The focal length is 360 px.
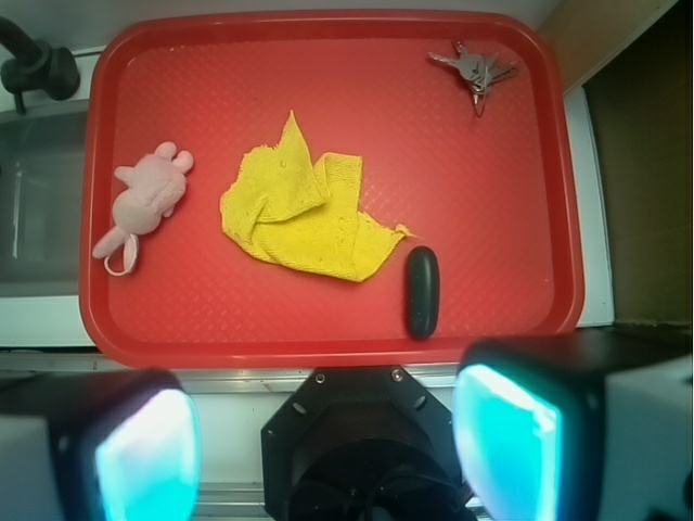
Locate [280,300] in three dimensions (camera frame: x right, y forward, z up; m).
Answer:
(-0.040, 0.295, -0.028)

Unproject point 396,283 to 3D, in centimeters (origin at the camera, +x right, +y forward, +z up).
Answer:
(5.6, 29.8, -1.5)

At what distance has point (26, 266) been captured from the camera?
0.296 metres

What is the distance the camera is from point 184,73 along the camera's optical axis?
31.0cm

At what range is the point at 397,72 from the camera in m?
0.314

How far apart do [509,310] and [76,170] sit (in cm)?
39.6

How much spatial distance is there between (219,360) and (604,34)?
38.5 cm

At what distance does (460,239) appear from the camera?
30.2cm

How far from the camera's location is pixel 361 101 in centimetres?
31.1

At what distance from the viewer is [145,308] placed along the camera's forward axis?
0.959 feet

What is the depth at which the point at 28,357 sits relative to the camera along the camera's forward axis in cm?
28.9

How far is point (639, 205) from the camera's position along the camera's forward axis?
274mm

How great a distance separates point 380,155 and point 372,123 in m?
0.030

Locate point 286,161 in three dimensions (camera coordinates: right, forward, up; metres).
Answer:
(-0.036, 0.300, 0.088)

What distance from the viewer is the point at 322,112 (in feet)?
1.014

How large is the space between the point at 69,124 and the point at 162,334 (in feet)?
0.693

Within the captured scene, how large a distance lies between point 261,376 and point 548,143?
0.317 meters

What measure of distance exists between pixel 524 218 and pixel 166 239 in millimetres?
307
